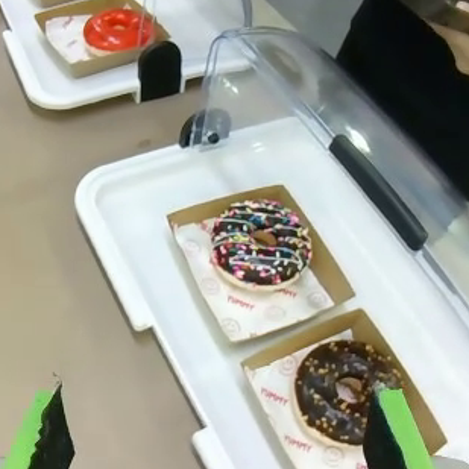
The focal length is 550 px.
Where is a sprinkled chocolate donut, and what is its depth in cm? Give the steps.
Position in the image: (260, 239)
Edges: (213, 245), (311, 245)
Apparent size = 311 - 213 = 98 px
True size ~ 9.1 cm
Distance from the camera = focal length * true size / apparent size = 550 * 9.1 / 98 = 51.1 cm
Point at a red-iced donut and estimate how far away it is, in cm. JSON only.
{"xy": [111, 32], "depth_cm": 66.3}
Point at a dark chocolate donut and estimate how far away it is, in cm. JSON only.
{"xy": [351, 363], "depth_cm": 44.1}
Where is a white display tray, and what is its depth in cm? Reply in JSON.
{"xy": [125, 199], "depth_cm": 53.8}
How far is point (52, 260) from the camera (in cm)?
50.5
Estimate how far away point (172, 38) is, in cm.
70.7
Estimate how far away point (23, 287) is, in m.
0.48
